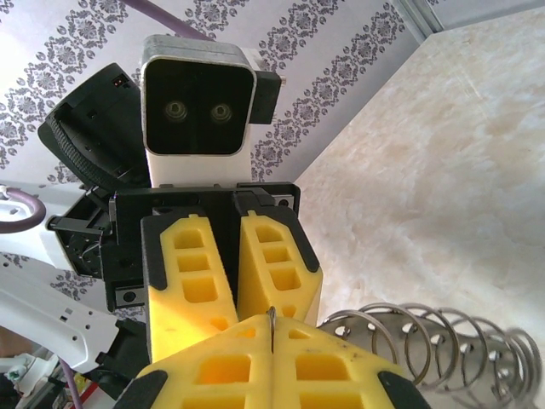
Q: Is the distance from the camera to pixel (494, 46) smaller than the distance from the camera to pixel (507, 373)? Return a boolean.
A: false
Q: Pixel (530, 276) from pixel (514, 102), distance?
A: 23.0 cm
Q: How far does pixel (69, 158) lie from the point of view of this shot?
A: 20.6 cm
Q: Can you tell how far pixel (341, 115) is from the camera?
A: 74.4 cm
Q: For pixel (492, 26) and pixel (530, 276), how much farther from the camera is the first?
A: 26.6 cm
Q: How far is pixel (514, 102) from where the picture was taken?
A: 37.9 cm
